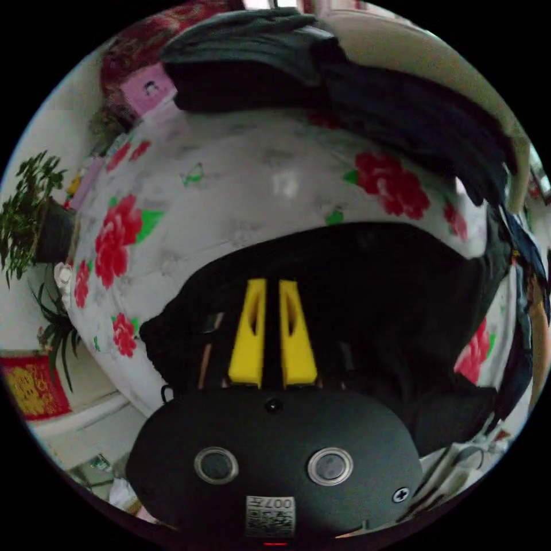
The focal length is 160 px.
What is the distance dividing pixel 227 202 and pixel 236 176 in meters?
0.047

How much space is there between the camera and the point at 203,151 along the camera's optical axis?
0.730ft

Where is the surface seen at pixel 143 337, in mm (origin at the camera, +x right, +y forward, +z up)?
(-176, 155, -76)

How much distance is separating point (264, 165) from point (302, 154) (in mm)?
62

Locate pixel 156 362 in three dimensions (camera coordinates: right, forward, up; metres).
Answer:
(-0.155, 0.152, -0.105)

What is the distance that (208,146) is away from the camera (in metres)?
0.224

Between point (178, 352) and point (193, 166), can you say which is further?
point (193, 166)

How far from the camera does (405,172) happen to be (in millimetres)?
196

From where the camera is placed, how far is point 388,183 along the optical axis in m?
0.195

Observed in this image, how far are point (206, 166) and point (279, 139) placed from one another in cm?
13.2

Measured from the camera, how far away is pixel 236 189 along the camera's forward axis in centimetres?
20.8

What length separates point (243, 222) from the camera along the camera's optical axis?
201 mm

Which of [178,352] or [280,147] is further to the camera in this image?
[280,147]

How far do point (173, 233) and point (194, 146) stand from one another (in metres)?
0.194

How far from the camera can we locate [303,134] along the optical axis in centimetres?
21.4

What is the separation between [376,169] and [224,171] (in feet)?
0.813

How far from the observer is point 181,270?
20.0cm

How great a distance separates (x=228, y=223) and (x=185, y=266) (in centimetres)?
8.3

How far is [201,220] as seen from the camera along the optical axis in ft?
0.675

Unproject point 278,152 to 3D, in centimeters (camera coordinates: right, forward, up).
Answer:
(-0.2, 21.1, 20.2)
